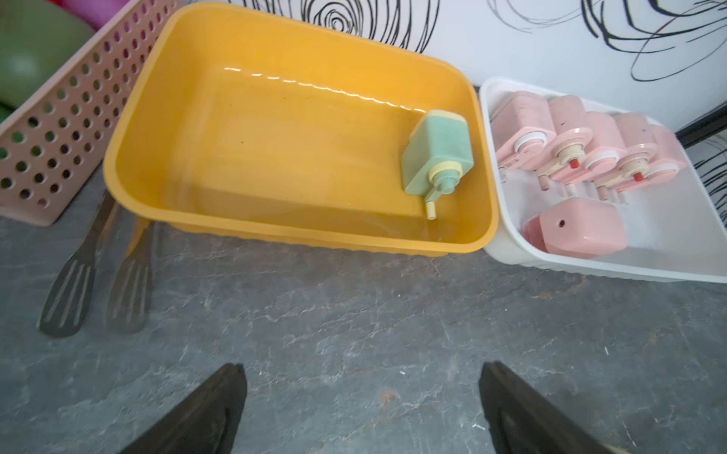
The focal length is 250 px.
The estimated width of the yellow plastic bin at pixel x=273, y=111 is 35.1 centimeters.
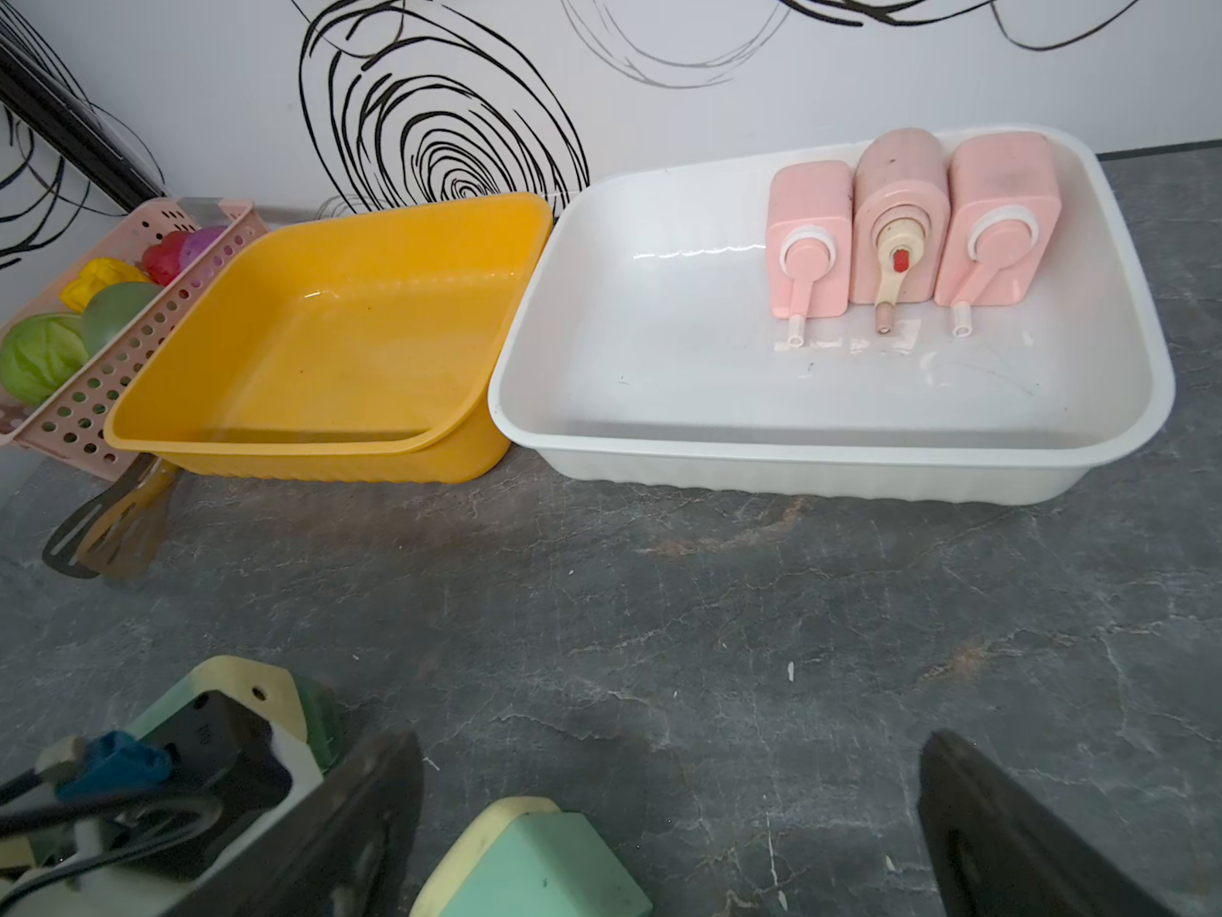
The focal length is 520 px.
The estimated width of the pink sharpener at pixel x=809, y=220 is 5.1 centimeters.
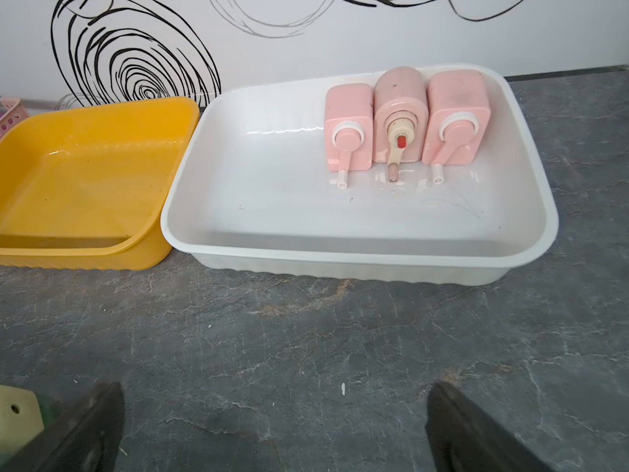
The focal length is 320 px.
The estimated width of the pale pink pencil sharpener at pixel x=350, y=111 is 5.3 centimeters.
